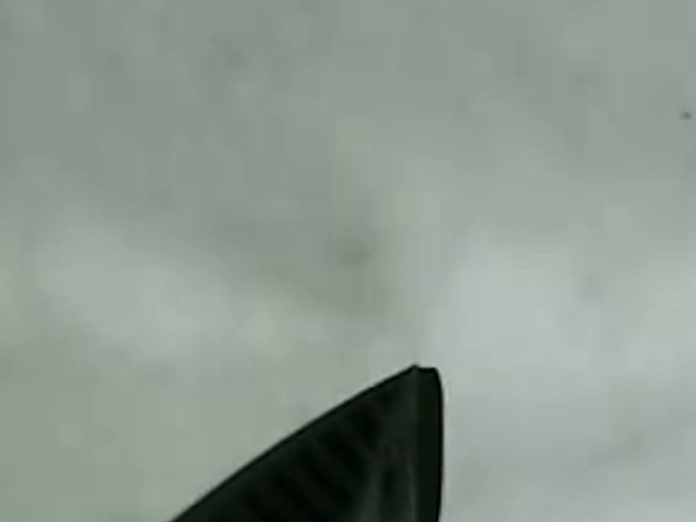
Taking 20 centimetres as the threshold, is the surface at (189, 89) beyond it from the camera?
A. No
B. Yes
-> A
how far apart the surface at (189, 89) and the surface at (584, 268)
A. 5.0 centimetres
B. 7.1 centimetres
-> A
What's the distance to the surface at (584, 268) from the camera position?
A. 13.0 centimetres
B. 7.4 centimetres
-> A
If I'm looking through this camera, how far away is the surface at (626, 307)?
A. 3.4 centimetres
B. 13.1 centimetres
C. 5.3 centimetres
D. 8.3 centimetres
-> B
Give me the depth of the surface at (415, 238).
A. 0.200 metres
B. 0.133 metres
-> B
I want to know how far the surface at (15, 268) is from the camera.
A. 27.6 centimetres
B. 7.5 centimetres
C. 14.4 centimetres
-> C
